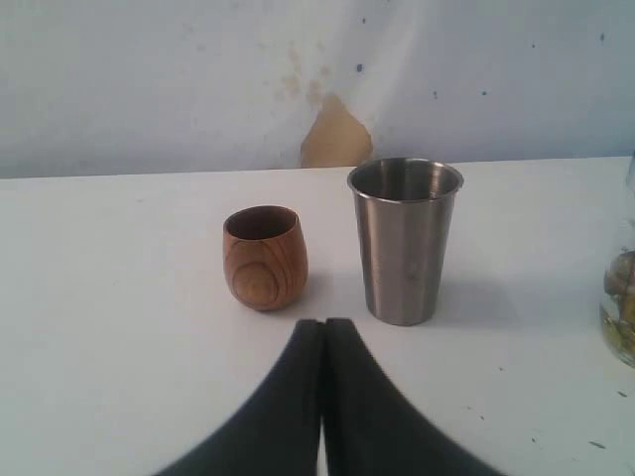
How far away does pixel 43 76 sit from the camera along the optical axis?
0.677 metres

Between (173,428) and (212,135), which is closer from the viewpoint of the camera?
(173,428)

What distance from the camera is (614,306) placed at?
35.8cm

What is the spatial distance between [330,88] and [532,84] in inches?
10.94

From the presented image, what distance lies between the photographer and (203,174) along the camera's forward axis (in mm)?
733

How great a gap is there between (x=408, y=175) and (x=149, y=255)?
29.3 cm

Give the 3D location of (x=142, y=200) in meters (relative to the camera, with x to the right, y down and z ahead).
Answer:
(-0.232, -0.021, 0.655)

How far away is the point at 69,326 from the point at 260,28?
1.407 ft

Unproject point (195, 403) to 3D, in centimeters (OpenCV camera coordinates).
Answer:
(-8.5, 13.2, 34.8)

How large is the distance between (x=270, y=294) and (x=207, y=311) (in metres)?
0.068

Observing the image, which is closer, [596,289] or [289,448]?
[289,448]

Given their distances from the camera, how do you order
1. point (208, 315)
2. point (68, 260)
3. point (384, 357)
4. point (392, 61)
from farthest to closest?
point (392, 61) → point (68, 260) → point (208, 315) → point (384, 357)

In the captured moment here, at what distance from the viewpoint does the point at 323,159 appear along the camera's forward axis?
73.2cm

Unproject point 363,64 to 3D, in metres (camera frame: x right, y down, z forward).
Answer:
(0.065, -0.206, 0.666)

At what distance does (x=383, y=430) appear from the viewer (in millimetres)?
71

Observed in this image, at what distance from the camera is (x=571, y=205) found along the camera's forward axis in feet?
1.955

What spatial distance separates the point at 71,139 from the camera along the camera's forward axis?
28.43 inches

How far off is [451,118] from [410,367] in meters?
0.437

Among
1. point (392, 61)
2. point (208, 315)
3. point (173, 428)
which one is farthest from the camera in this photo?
point (392, 61)

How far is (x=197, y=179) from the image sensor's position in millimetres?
714

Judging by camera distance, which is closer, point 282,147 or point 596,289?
point 596,289

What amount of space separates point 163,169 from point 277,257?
41.3 cm

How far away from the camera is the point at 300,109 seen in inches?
27.40
